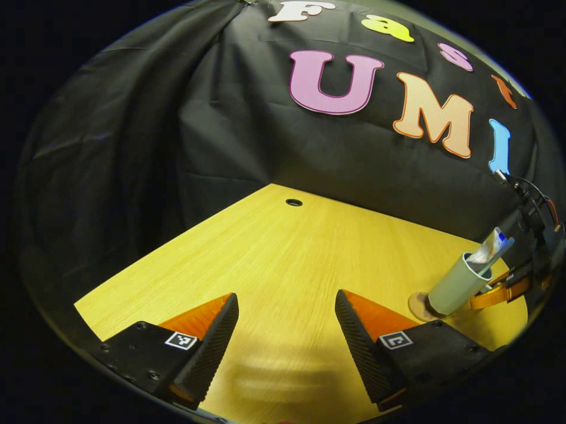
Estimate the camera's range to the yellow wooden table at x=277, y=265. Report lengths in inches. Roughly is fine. Around 13 inches.
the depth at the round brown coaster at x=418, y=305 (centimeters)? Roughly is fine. 25 centimeters, roughly.
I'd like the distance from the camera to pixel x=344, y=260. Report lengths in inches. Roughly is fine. Looks like 15 inches.
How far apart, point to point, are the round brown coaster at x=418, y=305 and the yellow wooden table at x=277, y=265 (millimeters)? Around 293 millimeters, point to point.
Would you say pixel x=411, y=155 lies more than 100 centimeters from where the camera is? no
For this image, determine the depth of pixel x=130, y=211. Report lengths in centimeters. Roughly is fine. 49 centimeters or so.
